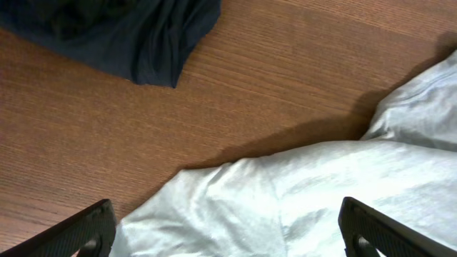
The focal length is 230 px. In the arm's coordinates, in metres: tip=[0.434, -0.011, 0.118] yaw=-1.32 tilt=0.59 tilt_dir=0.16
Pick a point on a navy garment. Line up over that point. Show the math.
Navy garment: pixel (136, 43)
Spot straight below the gripper: (219, 181)
Offset right in the picture: about -0.073 m
Offset up in the picture: about 0.118 m
Picture right, in the arm's axes = (cos(yaw), sin(yaw)) = (cos(-1.32), sin(-1.32)) = (0.248, -0.969)
Picture up, in the arm's axes = (-sin(yaw), cos(yaw)) = (0.969, 0.248)
Move = offset right * picture right + offset up * picture up = -0.073 * (0.248, -0.969) + 0.118 * (0.969, 0.248) = (0.096, 0.100) m
Goal = tip + move = (0.434, -0.011) + (0.096, 0.100) = (0.530, 0.089) m
Distance to move = sqrt(0.096^2 + 0.100^2) = 0.139 m
Lined up before moving (within 0.02 m)? 0.139 >= 0.02, so no
